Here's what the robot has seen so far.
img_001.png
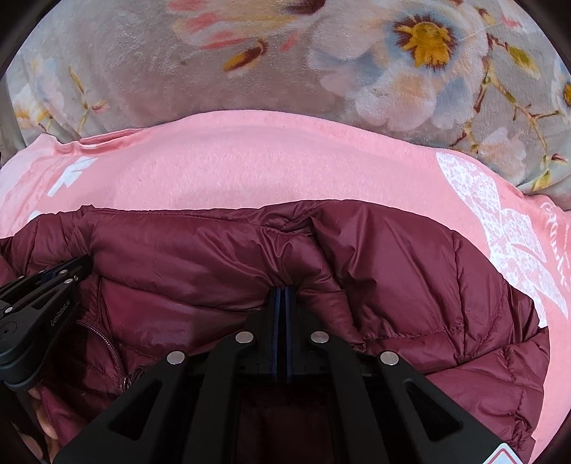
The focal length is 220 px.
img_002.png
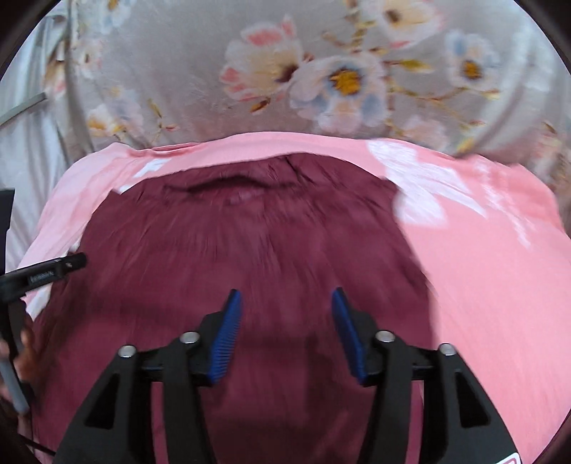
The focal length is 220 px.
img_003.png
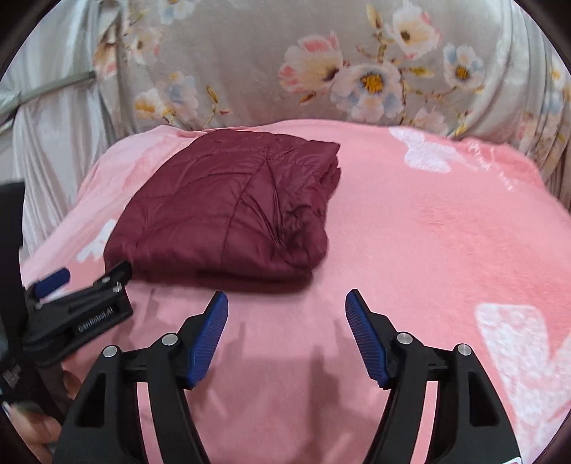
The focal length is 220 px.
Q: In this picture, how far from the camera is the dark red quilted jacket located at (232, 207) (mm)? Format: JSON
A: {"result_mm": 176}
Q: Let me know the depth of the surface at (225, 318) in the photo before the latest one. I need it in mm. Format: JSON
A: {"result_mm": 92}
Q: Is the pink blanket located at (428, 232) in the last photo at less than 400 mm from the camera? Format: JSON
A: {"result": true}
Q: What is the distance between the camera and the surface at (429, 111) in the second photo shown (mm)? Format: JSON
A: {"result_mm": 356}
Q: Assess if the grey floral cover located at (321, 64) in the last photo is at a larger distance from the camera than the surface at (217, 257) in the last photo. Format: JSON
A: {"result": true}
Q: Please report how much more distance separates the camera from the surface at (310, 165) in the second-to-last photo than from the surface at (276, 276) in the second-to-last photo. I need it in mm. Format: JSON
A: {"result_mm": 117}
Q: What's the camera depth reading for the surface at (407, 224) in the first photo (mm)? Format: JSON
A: {"result_mm": 101}
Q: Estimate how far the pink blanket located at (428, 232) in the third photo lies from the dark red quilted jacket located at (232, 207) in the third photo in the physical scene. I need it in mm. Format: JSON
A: {"result_mm": 220}
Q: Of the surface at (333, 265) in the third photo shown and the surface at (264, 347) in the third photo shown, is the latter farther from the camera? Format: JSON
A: {"result": false}
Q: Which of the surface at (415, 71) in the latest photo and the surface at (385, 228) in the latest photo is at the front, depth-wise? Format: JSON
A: {"result": "surface at (385, 228) in the latest photo"}
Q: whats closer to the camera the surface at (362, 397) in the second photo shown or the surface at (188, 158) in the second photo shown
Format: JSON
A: {"result": "surface at (362, 397) in the second photo shown"}
